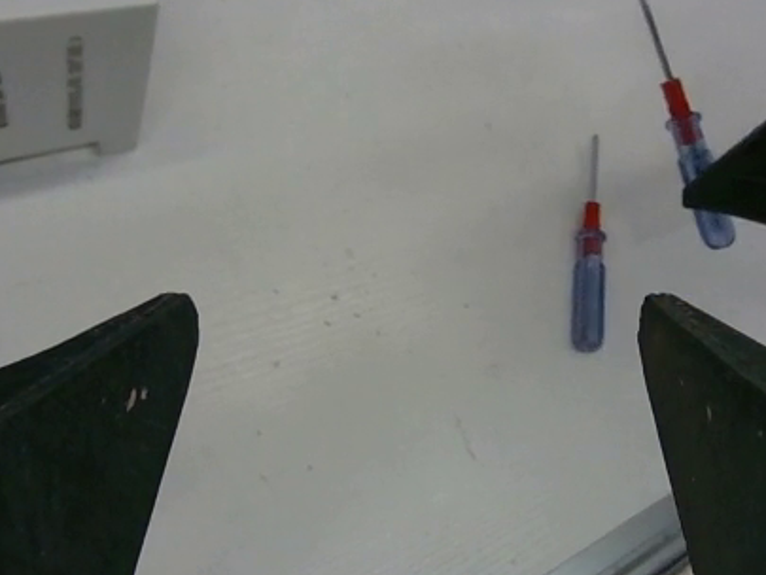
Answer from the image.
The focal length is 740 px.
Would a 0.09 meters advance of the TCP along its approach vector fall short of the white bin located at (23, 95)? Format: JSON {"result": true}
The white bin located at (23, 95), left or right of the fingertips, and how much, in metres? Format: JSON Use signs: + is right. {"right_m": -0.169}
